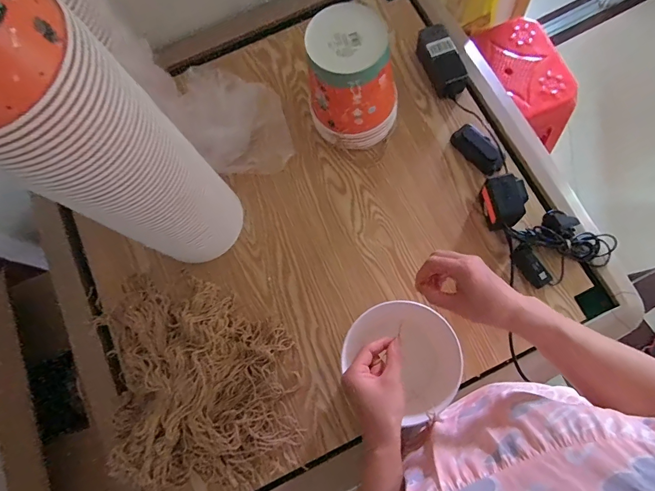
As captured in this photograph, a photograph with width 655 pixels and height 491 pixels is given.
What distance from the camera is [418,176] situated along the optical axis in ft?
2.28

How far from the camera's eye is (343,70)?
1.905 ft

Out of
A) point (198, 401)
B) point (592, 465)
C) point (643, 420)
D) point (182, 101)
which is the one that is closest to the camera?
point (592, 465)

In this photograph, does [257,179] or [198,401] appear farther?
[257,179]

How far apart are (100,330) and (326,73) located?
0.57m

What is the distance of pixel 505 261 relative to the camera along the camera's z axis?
2.031 ft

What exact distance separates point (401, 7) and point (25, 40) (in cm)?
69.6

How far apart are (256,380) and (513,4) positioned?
1408mm

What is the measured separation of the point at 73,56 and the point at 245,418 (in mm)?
507

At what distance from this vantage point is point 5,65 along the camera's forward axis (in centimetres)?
30.1

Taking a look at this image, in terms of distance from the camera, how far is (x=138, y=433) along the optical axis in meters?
0.58

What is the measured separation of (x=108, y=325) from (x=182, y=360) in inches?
7.22

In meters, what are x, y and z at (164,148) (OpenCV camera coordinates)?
(-0.212, -0.128, 0.531)

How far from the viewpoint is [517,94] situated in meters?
0.90

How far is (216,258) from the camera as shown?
699 millimetres

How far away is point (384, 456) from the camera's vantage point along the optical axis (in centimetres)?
36.9

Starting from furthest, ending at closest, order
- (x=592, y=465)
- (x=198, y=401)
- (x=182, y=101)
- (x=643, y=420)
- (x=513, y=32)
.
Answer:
(x=513, y=32) → (x=182, y=101) → (x=198, y=401) → (x=643, y=420) → (x=592, y=465)

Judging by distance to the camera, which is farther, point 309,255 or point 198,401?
point 309,255

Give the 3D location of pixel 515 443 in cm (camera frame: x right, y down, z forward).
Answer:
(17.2, 18.0, 31.1)

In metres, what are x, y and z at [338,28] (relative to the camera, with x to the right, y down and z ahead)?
(0.021, -0.337, 0.603)

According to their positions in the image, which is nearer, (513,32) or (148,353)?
(148,353)

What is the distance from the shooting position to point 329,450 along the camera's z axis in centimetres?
58.6

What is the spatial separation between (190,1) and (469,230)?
2.719 ft
